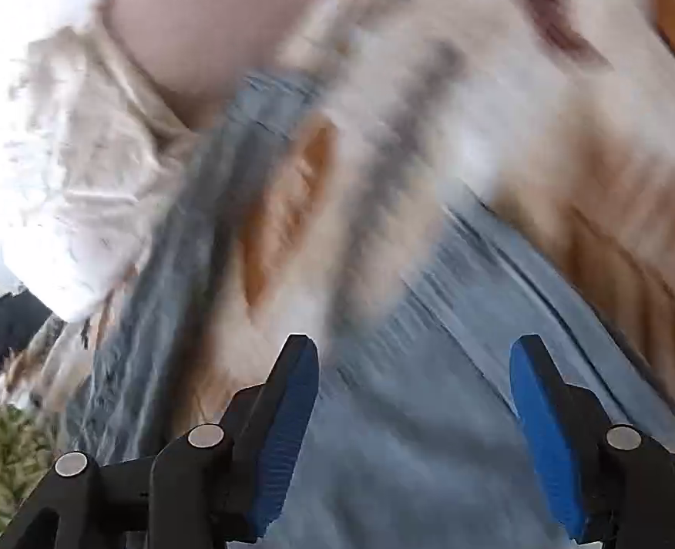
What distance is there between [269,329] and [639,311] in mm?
270

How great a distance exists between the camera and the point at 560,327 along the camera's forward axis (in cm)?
19.4

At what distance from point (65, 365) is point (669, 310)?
0.81 meters

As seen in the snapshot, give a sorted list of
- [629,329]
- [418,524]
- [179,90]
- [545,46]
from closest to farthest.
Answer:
[629,329] < [418,524] < [545,46] < [179,90]

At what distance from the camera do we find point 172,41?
0.53m

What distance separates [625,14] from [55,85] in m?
0.66

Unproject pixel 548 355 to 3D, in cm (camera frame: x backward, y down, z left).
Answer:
(-10.0, 2.0, -4.8)

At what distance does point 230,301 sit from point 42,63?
17.75 inches

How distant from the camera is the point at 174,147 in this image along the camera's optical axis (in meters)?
0.55

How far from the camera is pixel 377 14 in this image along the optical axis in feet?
1.33

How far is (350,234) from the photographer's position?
339 millimetres

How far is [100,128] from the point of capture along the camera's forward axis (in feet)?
1.77

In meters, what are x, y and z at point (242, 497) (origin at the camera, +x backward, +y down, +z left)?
(-0.070, 0.036, 0.016)

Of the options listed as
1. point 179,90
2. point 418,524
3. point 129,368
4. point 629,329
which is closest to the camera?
point 629,329

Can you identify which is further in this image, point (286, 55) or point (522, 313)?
point (286, 55)

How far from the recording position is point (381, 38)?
1.275ft

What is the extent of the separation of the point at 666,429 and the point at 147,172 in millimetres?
553

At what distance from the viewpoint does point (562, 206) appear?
223 millimetres

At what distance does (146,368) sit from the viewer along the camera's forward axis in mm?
451

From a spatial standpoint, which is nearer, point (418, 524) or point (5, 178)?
point (418, 524)

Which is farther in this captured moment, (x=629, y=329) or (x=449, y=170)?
(x=449, y=170)

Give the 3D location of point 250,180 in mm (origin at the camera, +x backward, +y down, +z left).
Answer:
(-454, -90, 86)

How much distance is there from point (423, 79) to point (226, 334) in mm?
271
